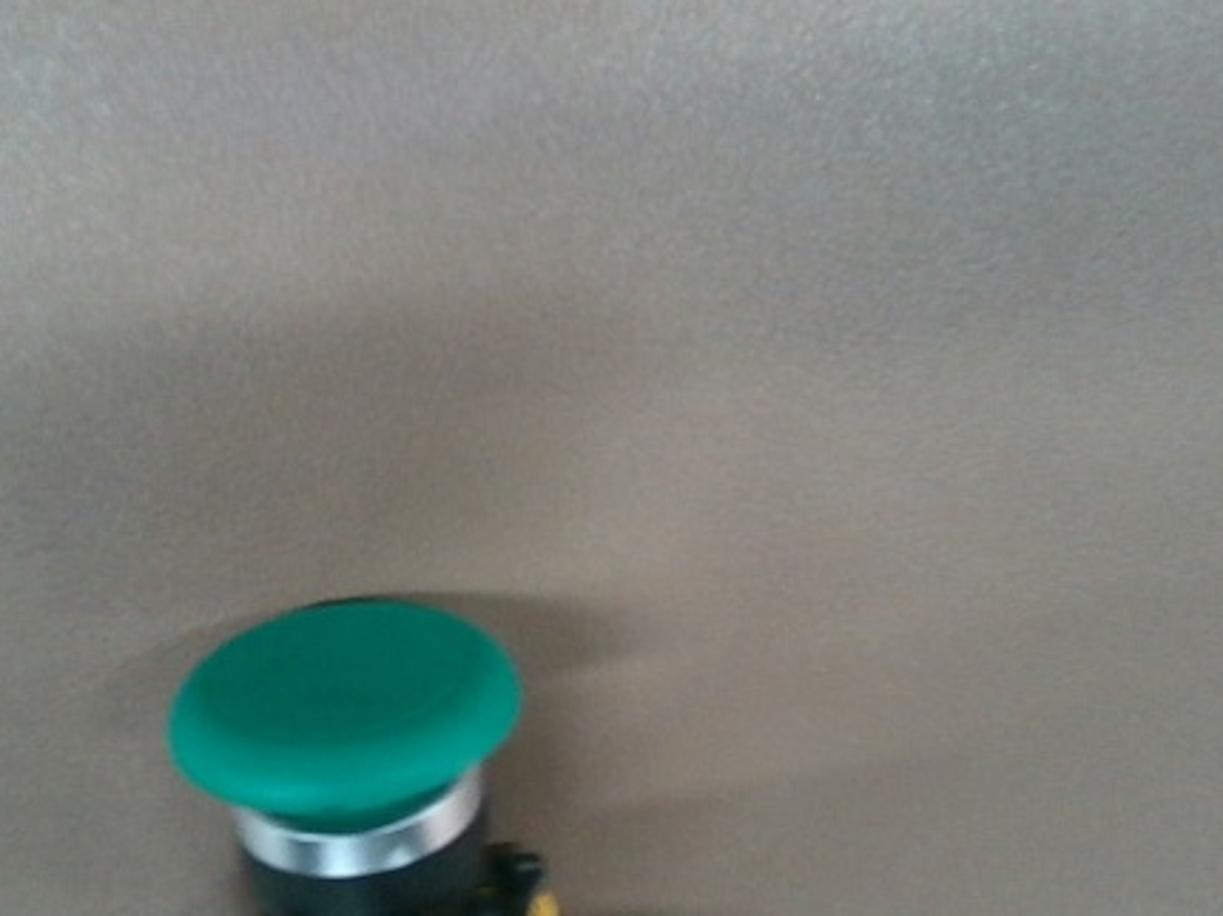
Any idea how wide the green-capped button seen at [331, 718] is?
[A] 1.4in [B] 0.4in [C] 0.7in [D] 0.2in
[A] 1.4in
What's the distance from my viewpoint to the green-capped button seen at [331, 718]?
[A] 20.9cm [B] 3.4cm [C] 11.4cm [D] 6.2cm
[C] 11.4cm
